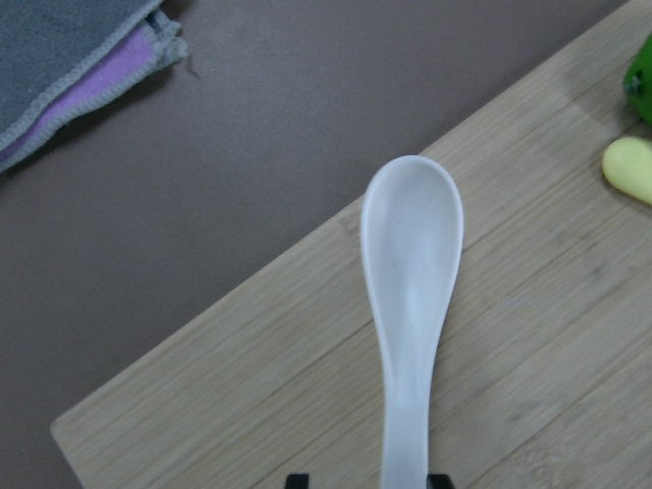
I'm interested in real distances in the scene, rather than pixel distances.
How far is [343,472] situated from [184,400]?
0.065 metres

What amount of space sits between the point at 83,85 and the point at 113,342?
11.5 centimetres

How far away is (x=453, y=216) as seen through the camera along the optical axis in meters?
0.177

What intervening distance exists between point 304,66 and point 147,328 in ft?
0.442

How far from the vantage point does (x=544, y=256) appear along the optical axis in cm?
18.1

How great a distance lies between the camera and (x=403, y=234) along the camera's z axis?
175 mm

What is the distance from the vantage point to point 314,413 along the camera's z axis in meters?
0.176

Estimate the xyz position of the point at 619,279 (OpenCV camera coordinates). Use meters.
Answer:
(0.111, 0.014, 0.178)

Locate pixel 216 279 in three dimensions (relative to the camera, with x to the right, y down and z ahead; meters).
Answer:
(-0.047, 0.016, 0.201)

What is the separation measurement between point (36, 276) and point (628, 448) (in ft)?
0.807

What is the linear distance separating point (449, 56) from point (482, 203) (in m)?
0.073

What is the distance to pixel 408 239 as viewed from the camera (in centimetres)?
17.5

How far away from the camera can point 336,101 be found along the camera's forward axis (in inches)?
8.31

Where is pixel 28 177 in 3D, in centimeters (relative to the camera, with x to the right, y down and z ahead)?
(-13.6, -3.0, 21.3)

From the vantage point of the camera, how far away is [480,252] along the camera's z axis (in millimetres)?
183

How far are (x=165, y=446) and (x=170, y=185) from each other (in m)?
0.107

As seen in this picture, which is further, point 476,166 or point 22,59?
point 22,59

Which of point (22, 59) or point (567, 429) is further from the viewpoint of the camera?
point (22, 59)

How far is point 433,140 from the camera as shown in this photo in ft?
0.675

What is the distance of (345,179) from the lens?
20.5 cm

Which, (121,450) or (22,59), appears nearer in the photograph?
(121,450)
